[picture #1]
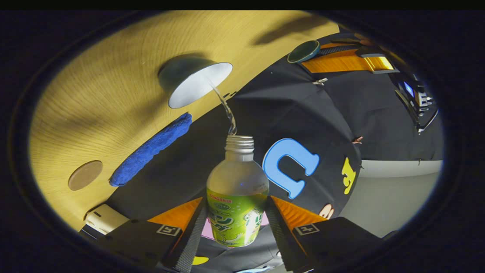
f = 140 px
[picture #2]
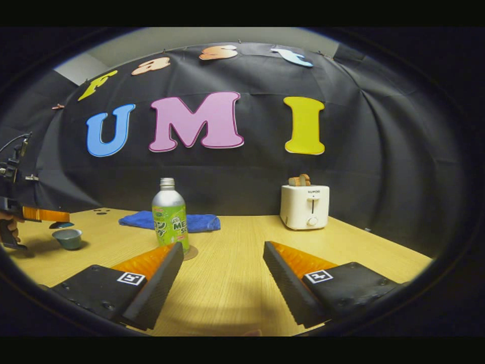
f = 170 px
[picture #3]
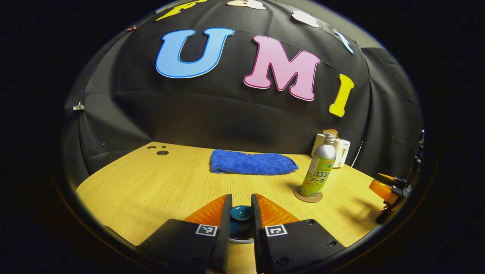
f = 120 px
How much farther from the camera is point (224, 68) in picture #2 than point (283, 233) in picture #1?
17.8 inches
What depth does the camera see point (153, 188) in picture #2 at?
22.8 inches
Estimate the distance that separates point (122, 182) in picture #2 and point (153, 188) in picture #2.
6.4 inches
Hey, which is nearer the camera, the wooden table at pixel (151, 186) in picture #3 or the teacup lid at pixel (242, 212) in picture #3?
the teacup lid
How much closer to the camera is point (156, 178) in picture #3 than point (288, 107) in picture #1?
14.8 inches
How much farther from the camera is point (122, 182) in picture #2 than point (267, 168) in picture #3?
6.3 inches
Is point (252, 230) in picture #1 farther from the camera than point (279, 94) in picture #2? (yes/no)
no
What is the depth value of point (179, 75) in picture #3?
14.8 inches
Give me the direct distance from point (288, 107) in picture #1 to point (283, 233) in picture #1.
24.9 inches
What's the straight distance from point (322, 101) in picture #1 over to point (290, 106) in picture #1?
6.6 inches
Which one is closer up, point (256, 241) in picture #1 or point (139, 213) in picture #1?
point (139, 213) in picture #1
